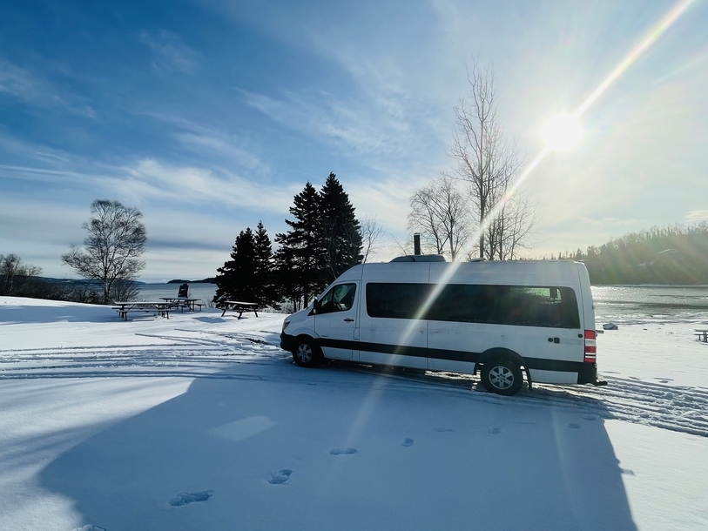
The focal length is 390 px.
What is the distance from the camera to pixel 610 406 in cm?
643

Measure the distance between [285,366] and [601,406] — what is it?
616 centimetres

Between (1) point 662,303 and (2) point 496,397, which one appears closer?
(2) point 496,397

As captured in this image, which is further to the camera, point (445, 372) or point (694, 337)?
point (694, 337)

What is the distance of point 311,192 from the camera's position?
1437 inches

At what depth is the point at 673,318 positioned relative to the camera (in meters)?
34.3

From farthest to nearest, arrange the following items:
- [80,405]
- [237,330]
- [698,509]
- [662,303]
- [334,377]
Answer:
[662,303]
[237,330]
[334,377]
[80,405]
[698,509]

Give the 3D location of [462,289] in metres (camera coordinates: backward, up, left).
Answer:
(-7.55, -0.46, -2.11)

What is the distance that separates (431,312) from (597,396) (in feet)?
10.6

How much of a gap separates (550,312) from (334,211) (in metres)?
29.2

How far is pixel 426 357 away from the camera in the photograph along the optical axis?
25.3 feet

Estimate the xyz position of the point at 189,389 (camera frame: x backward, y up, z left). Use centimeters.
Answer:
(-650, -210, 280)

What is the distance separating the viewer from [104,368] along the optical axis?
7870 mm

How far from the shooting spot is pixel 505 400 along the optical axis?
21.5 ft

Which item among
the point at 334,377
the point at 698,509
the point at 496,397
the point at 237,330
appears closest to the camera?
the point at 698,509

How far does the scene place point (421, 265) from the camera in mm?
8088

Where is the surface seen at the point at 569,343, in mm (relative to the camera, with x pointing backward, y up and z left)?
(-6639, -1325, -3668)

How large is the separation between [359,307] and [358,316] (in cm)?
19

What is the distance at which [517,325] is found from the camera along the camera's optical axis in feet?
22.9

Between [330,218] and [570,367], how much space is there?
93.2ft

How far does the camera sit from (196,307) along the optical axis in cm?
2388

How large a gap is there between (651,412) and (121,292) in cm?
5334

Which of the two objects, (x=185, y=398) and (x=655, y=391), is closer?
(x=185, y=398)
